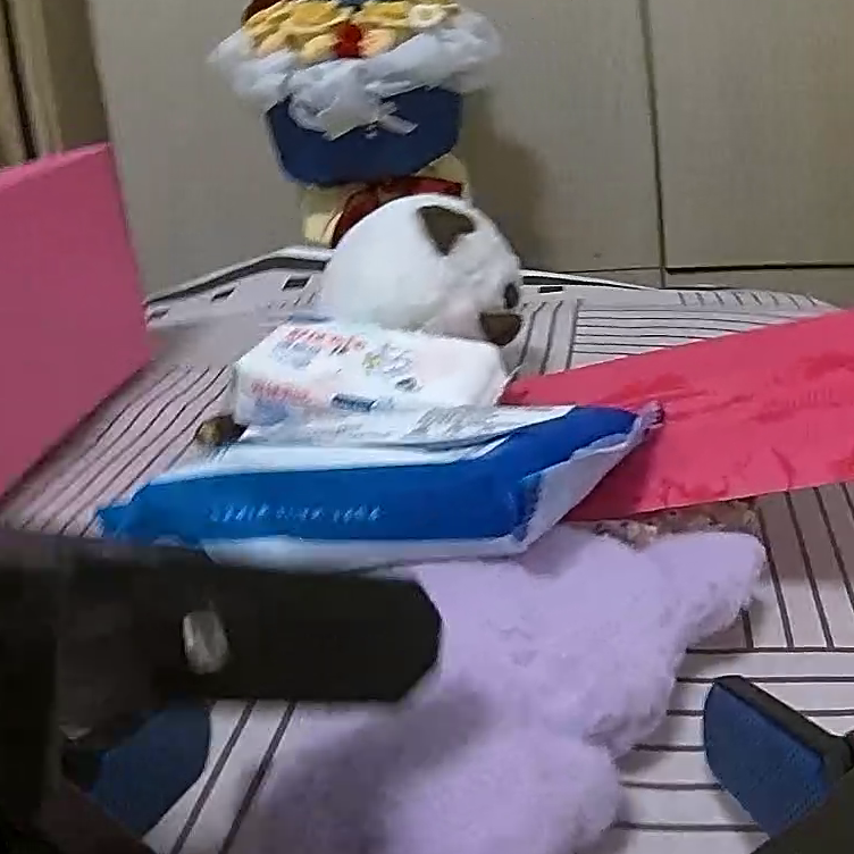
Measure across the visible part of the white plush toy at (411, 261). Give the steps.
Real span ≈ 6.8 cm
Opposite edges: (334, 249), (520, 278)
Span in the image = √((520 - 334)² + (278 - 249)²) = 188 px
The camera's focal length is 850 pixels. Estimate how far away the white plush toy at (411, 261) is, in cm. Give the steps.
Depth = focal length · real span / span in the image = 850 · 6.8 / 188 = 30.7 cm
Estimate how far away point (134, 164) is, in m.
1.023
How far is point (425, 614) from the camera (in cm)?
10.9
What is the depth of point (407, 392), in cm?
24.7
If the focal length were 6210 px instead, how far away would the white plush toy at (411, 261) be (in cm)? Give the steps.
Depth = focal length · real span / span in the image = 6210 · 6.8 / 188 = 224.6 cm
